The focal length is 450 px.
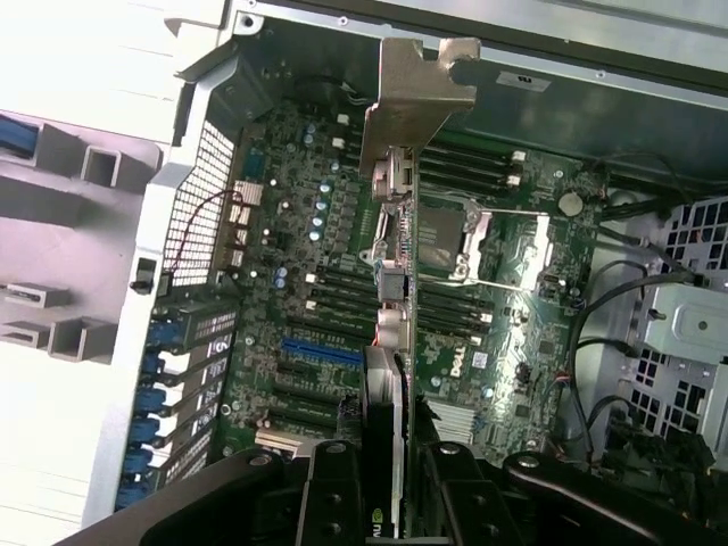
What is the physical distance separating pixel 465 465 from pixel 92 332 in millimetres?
375

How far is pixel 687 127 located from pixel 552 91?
0.279ft

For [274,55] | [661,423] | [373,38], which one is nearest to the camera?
[373,38]

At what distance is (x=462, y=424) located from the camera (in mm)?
379

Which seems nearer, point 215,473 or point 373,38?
point 215,473

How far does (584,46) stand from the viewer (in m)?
0.230

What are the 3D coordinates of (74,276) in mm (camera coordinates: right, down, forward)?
(-266, -1, 409)

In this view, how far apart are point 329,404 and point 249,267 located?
13.6cm

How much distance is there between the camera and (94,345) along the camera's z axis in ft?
1.256

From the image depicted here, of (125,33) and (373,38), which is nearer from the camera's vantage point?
(373,38)

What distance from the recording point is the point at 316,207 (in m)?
0.384

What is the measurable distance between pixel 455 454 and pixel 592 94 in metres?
0.232

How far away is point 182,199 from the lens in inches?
10.06

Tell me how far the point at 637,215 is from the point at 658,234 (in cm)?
2.6

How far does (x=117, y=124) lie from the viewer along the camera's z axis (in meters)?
0.410

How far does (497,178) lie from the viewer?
0.375 m

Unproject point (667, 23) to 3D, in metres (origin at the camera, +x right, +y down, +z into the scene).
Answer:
(0.265, -0.223, 0.387)

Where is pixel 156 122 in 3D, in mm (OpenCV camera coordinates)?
(-190, -143, 409)

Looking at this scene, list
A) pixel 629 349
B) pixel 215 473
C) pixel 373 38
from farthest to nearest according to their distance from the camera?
pixel 629 349 > pixel 373 38 > pixel 215 473

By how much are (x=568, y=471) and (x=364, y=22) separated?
0.228 metres

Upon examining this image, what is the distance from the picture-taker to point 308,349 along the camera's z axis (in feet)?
1.266

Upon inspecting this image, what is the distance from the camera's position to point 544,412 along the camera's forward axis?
0.382 meters

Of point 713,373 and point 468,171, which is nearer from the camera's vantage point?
point 713,373
